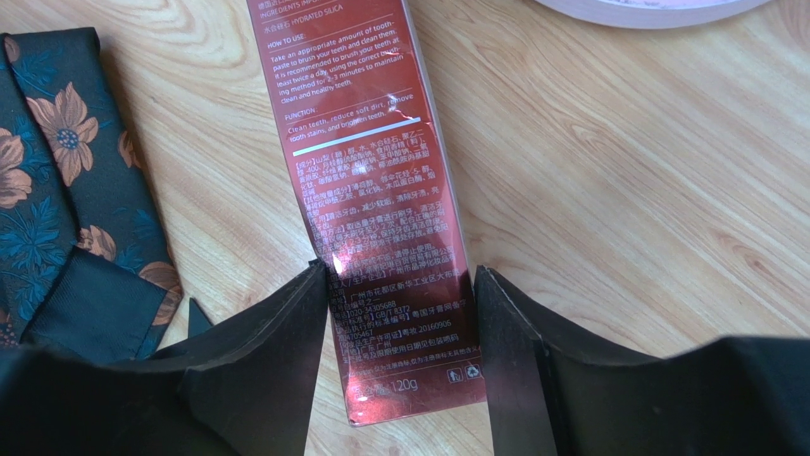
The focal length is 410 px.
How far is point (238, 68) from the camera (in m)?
0.191
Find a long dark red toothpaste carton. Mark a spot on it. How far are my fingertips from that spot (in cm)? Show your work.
Where the fingertips would meet: at (398, 273), depth ≈ 14.9 cm
Long dark red toothpaste carton: at (338, 46), depth ≈ 14.5 cm
Forward = object depth - fingertip depth = 14.5 - 14.9 = -0.4 cm
Right of the fingertips ≈ -2.1 cm
Down from the fingertips ≈ -8.1 cm
Total distance = √(forward² + right² + down²) = √((-0.4)² + (-2.1)² + (-8.1)²) = 8.4 cm
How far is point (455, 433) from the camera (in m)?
0.181
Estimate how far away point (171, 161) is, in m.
0.196
